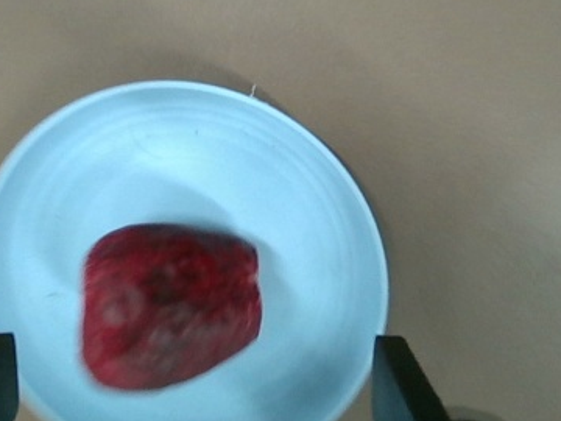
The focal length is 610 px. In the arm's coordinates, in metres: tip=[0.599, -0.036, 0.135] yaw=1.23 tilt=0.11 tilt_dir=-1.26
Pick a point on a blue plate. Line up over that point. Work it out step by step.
Blue plate: pixel (179, 150)
Where the gripper would land: (227, 255)
Offset right in the image: about -0.026 m
Offset up in the image: about 0.038 m
Image right, in the arm's axes = (cos(yaw), sin(yaw)) = (cos(1.23), sin(1.23)) = (0.334, 0.942)
Image up, in the arm's axes = (-sin(yaw), cos(yaw)) = (-0.942, 0.334)
Move = offset right * image right + offset up * image up = -0.026 * (0.334, 0.942) + 0.038 * (-0.942, 0.334) = (-0.044, -0.012) m
Target = tip + move = (0.599, -0.036) + (-0.044, -0.012) = (0.555, -0.048) m
Distance to move = sqrt((-0.044)^2 + (-0.012)^2) = 0.046 m
Lined up already (within 0.02 m)? 0.046 >= 0.02, so no
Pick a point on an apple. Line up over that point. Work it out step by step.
Apple: pixel (170, 304)
Where the gripper would land: (227, 255)
Offset right in the image: about -0.021 m
Offset up in the image: about -0.012 m
Image right, in the arm's axes = (cos(yaw), sin(yaw)) = (cos(1.23), sin(1.23)) = (0.334, 0.942)
Image up, in the arm's axes = (-sin(yaw), cos(yaw)) = (-0.942, 0.334)
Move = offset right * image right + offset up * image up = -0.021 * (0.334, 0.942) + (-0.012) * (-0.942, 0.334) = (0.004, -0.024) m
Target = tip + move = (0.599, -0.036) + (0.004, -0.024) = (0.603, -0.060) m
Distance to move = sqrt(0.004^2 + (-0.024)^2) = 0.024 m
Lined up already (within 0.02 m)? 0.024 >= 0.02, so no
